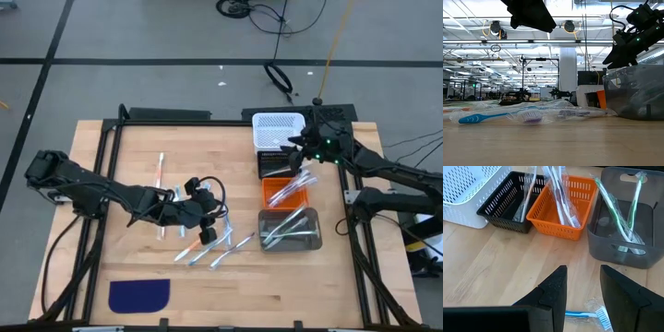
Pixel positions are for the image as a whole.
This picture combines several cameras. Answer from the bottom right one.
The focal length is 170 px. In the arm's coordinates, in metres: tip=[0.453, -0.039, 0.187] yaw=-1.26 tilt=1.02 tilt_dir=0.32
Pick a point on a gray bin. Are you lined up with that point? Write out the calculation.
Gray bin: pixel (646, 224)
Going straight down, the gripper lands at: (575, 329)
Gap right in the image ≈ 0.157 m
Gap up in the image ≈ 0.203 m
Image right, in the arm's axes = (cos(yaw), sin(yaw)) = (cos(-1.26), sin(-1.26)) = (0.306, -0.952)
Image up, in the arm's axes = (-sin(yaw), cos(yaw)) = (0.952, 0.306)
Move = gap right × image right + gap up × image up = 0.157 × (0.306, -0.952) + 0.203 × (0.952, 0.306) = (0.241, -0.087) m
New position = tip + move = (0.453, -0.039) + (0.241, -0.087) = (0.694, -0.126) m
Distance to move = √(0.241² + (-0.087)²) = 0.256 m
Lined up (within 0.02 m)? 0.256 ≥ 0.02, so no
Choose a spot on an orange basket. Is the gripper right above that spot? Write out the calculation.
Orange basket: pixel (562, 208)
Going straight down, the gripper lands at: (575, 329)
Gap right in the image ≈ -0.021 m
Gap up in the image ≈ 0.221 m
Image right, in the arm's axes = (cos(yaw), sin(yaw)) = (cos(-1.26), sin(-1.26)) = (0.306, -0.952)
Image up, in the arm's axes = (-sin(yaw), cos(yaw)) = (0.952, 0.306)
Move = gap right × image right + gap up × image up = -0.021 × (0.306, -0.952) + 0.221 × (0.952, 0.306) = (0.204, 0.088) m
New position = tip + move = (0.453, -0.039) + (0.204, 0.088) = (0.657, 0.049) m
Distance to move = √(0.204² + 0.088²) = 0.222 m
Lined up (within 0.02 m)? 0.222 ≥ 0.02, so no
